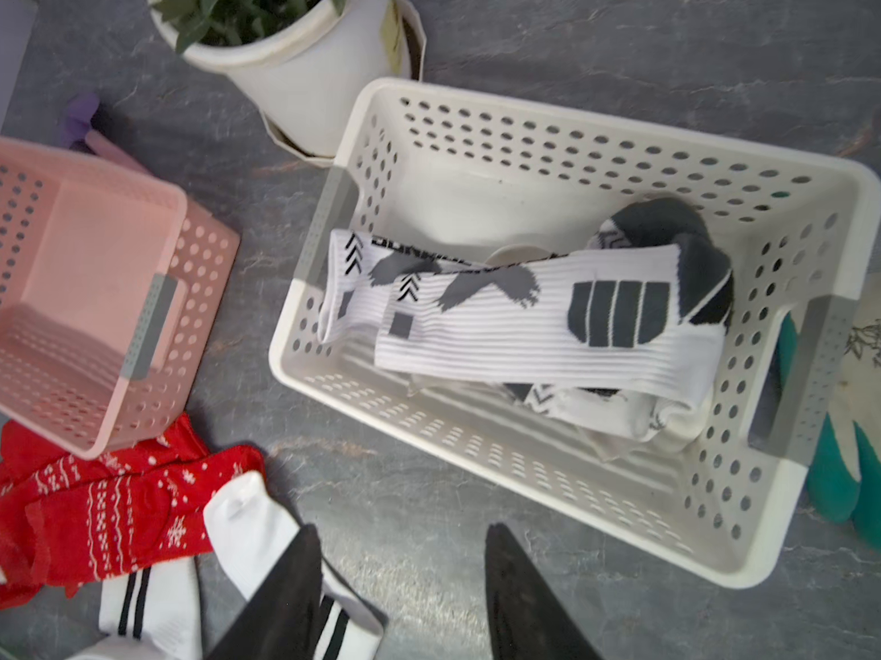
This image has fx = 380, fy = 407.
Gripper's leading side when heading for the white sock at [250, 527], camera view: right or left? left
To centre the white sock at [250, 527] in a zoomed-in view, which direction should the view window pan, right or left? left
